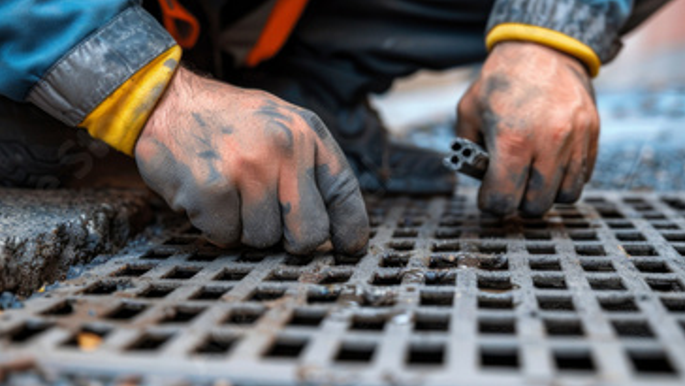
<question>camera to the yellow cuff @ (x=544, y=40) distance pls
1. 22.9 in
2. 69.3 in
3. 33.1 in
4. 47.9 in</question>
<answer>1</answer>
